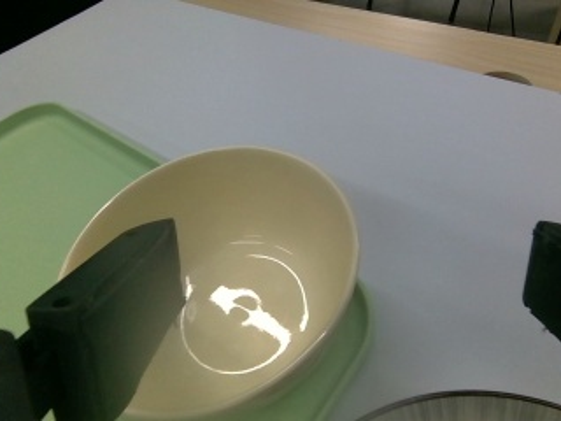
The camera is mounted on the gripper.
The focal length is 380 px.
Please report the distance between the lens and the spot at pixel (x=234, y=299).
Close to 20.7 centimeters.
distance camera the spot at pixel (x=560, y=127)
Maybe 23.9 centimeters.
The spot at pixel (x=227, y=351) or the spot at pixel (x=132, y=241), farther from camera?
The spot at pixel (x=227, y=351) sits farther back.
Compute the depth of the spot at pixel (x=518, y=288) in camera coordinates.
17.9 centimeters from the camera.
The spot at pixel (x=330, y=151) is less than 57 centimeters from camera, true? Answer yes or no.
Yes.
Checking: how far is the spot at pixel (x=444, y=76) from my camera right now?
29.9 centimeters from the camera.
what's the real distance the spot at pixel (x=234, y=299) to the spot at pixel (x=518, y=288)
About 14.5 centimeters apart.
